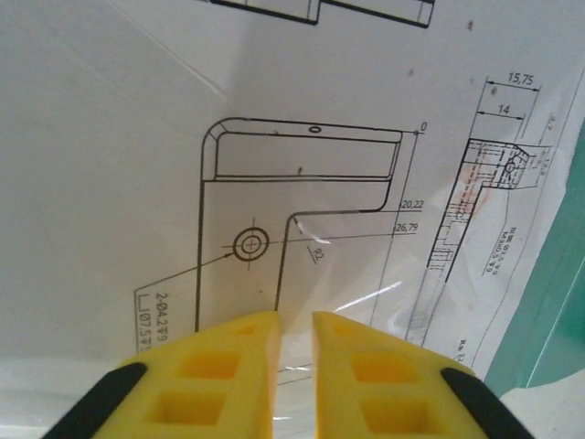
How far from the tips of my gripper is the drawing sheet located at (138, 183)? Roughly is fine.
The drawing sheet located at (138, 183) is 6 centimetres away.

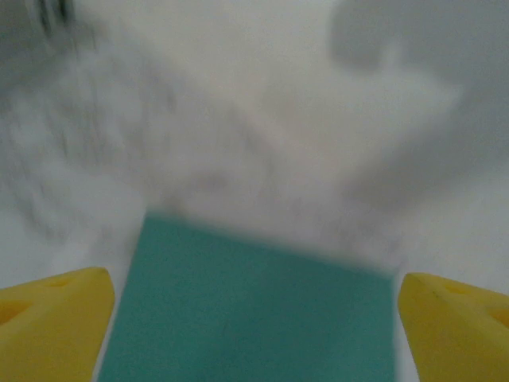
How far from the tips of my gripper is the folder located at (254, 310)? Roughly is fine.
The folder located at (254, 310) is 24 centimetres away.

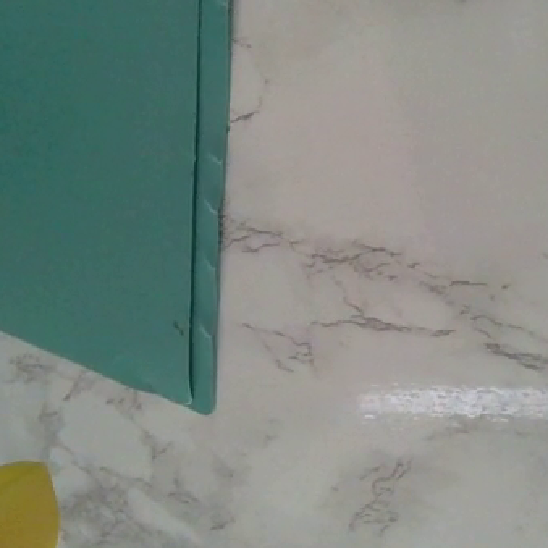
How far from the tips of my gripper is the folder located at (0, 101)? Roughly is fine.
The folder located at (0, 101) is 21 centimetres away.

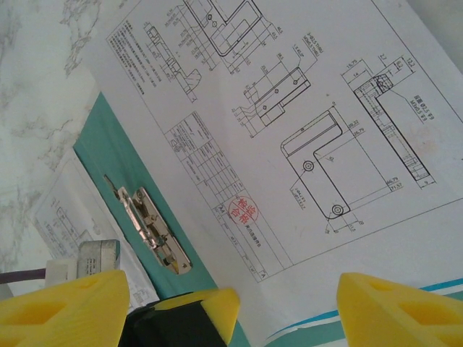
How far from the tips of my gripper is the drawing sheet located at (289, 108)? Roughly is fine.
The drawing sheet located at (289, 108) is 14 centimetres away.

